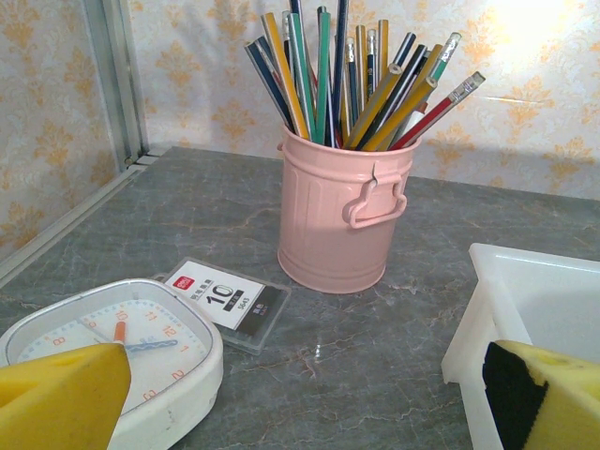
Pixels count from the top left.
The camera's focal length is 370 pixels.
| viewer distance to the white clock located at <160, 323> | 20.4 centimeters. |
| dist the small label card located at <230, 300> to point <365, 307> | 9.7 centimeters. |
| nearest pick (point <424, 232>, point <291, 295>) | Point <291, 295>. |
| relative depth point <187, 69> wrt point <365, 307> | 20.0 centimeters. |
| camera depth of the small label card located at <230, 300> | 25.2 centimeters. |
